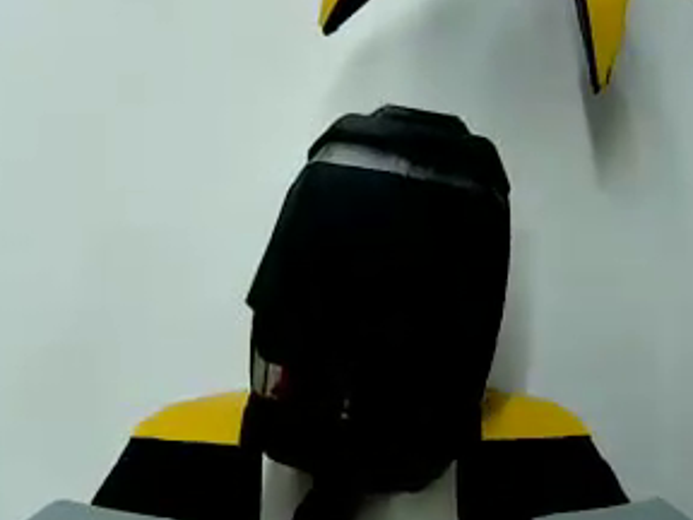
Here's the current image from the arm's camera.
**Question:** What is the depth value of point (612, 270) in centimeters? Tell me briefly.
**Answer:** Measured from the camera, point (612, 270) is 18.1 centimeters away.

**Question:** Point (90, 131) nearer to the lens than point (46, 270)?
**Answer:** No.

**Question:** Taking 50 centimeters as the threshold, is point (523, 13) beyond it from the camera?
**Answer:** No.

**Question:** Which one is more in the foreground, point (229, 51) or point (128, 258)? Tell me briefly.
**Answer:** Point (229, 51) and point (128, 258) differ in depth, and the closer of them is point (128, 258).

**Question:** Between point (46, 270) and point (662, 167), what's the distance in centimeters? Tell me briefly.
**Answer:** In the real scene, point (46, 270) and point (662, 167) are separated by 27.7 centimeters, point to point.

**Question:** Under 30 centimeters from the camera, point (662, 167)?
**Answer:** Yes.

**Question:** If I drew a straight line from point (229, 51) to point (523, 13), how long would it be in centimeters? Tell me briefly.
**Answer:** Point (229, 51) and point (523, 13) are 17.9 centimeters apart.

